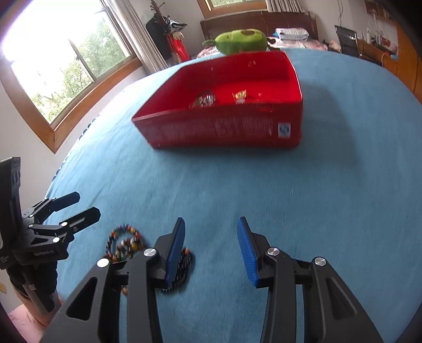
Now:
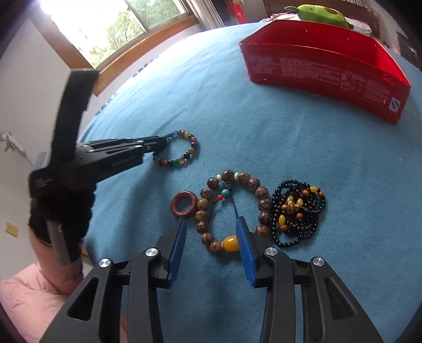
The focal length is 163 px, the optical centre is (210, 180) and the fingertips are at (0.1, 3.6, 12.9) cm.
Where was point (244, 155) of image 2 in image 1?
[138, 225]
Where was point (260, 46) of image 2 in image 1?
[143, 120]
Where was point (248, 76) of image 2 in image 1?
[149, 143]
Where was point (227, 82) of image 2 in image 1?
[134, 153]
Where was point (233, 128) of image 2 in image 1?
[132, 201]
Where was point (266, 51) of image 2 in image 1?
[149, 123]
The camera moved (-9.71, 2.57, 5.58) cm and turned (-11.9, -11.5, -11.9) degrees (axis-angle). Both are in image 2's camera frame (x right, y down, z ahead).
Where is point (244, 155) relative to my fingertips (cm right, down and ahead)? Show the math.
Same point in image 1: (138, 225)
Lens distortion: too large to triangulate
Depth by eye ≈ 16.4 cm
Right of the camera = (x − centre x) × depth / focal length = (244 − 210) × 16.4 / 163 = 3.4 cm
Down from the camera = (y − centre y) × depth / focal length = (155 − 180) × 16.4 / 163 = -2.5 cm
Offset = (right, down, depth) − fingertips = (3.4, -2.5, 16.4) − (0.1, 3.6, 12.9) = (3.3, -6.1, 3.5) cm
Between the fingers? no
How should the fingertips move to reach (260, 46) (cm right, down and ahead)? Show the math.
Same point in image 1: (143, 120)
Lens distortion: too large to triangulate
Depth by eye ≈ 14.9 cm
Right of the camera ≈ 6.4 cm
Down from the camera ≈ -17.3 cm
Offset = (right, down, depth) − fingertips = (6.4, -17.3, 14.9) − (0.1, 3.6, 12.9) = (6.3, -20.9, 2.0) cm
Between the fingers? no
